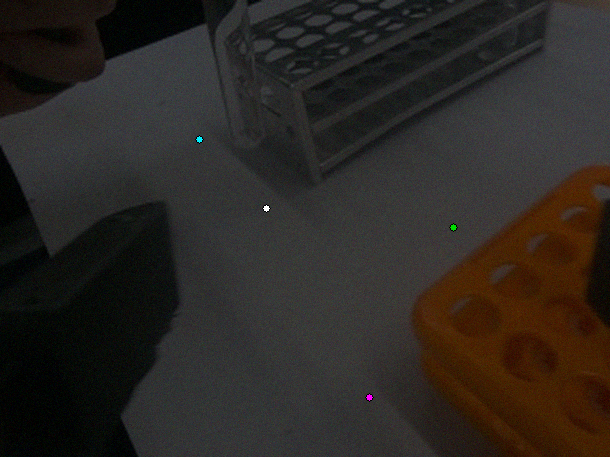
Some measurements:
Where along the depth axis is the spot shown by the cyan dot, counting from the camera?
About 38.2 cm
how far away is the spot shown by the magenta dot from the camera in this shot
About 19.9 cm
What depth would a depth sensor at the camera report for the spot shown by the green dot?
About 25.8 cm
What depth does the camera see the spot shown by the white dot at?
About 30.3 cm
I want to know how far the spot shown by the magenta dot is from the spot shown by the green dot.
About 11.0 cm
